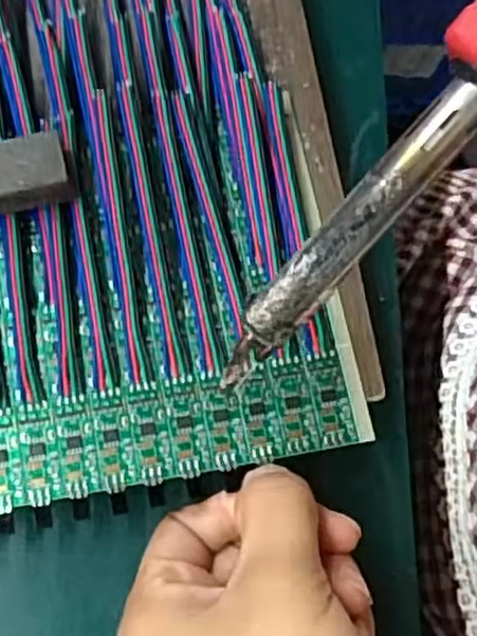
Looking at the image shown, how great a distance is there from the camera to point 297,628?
18.4cm

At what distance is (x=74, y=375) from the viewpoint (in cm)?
24.4

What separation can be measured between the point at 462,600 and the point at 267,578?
0.161 meters

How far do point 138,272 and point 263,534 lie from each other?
0.329 feet

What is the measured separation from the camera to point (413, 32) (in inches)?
38.43

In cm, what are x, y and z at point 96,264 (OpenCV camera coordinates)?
(-4.9, -1.8, 25.6)

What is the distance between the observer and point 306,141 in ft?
0.909

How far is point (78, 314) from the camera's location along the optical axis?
0.250m

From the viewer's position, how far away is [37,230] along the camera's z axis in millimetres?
258

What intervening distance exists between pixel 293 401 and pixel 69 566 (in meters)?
0.098

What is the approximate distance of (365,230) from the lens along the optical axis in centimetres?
20.2

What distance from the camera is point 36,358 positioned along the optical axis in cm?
24.5

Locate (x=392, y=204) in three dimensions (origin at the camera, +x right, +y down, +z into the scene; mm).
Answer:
(40, -29, 201)

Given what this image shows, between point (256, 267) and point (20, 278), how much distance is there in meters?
0.081

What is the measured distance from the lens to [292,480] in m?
0.218

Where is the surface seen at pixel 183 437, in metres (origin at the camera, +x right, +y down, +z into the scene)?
(-0.018, 0.039, 0.241)
